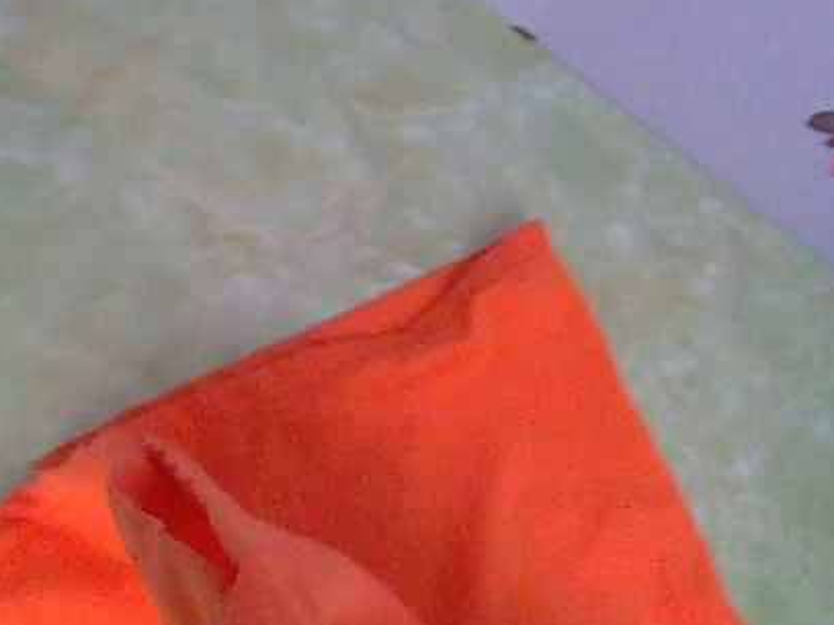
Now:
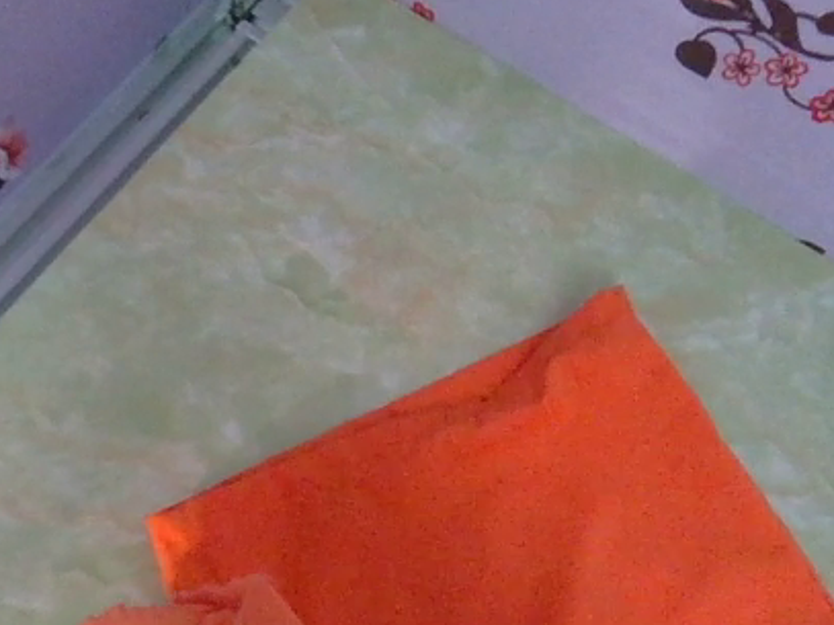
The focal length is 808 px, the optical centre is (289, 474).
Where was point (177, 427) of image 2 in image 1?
out of view
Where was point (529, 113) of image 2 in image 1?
out of view
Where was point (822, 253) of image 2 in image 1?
[533, 40]
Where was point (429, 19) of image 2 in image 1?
out of view
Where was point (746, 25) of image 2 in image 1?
out of view
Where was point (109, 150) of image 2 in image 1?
out of view
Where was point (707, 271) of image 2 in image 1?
[423, 54]
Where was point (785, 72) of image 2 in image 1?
out of view
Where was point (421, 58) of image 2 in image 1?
out of view
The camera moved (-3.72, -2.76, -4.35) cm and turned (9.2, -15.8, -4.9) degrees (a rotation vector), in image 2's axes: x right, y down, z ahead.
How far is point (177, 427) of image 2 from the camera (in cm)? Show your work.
Same point in image 1: out of view, so can't triangulate
Depth ≈ 40.3 cm
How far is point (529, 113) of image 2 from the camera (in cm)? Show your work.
Same point in image 1: out of view, so can't triangulate
Depth ≈ 49.9 cm
